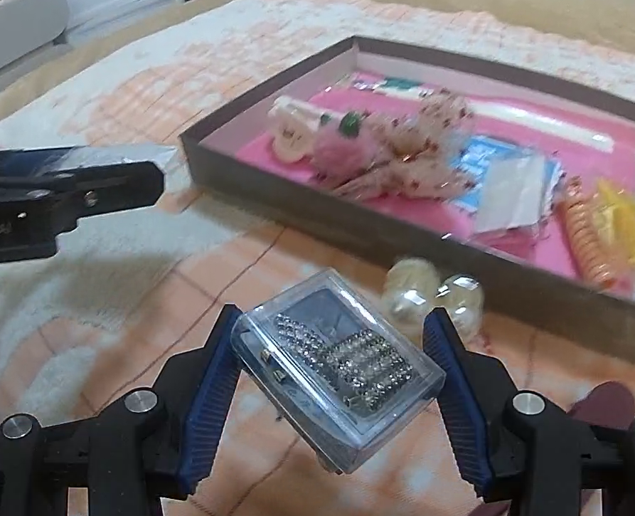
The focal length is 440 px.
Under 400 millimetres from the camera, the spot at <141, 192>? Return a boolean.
true

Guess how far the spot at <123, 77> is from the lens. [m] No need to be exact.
0.45 metres

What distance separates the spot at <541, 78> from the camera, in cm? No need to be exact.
31 centimetres

